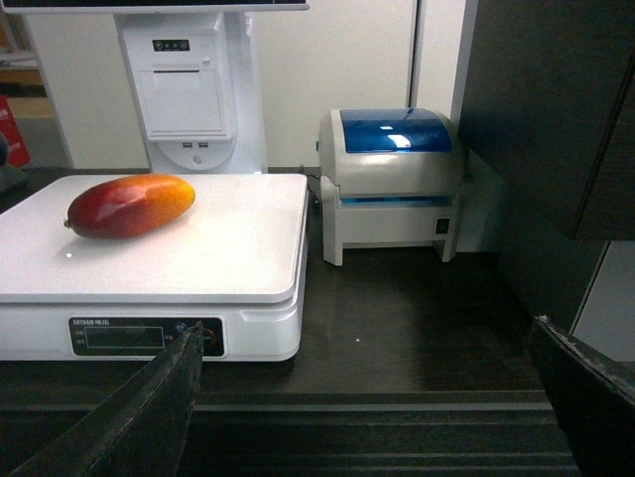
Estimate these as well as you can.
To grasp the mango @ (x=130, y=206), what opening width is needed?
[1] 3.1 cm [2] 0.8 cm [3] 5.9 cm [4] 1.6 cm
[3]
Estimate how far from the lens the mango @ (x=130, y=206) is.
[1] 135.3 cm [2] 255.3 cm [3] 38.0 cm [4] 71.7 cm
[3]
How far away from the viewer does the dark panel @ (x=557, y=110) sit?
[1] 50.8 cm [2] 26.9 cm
[2]
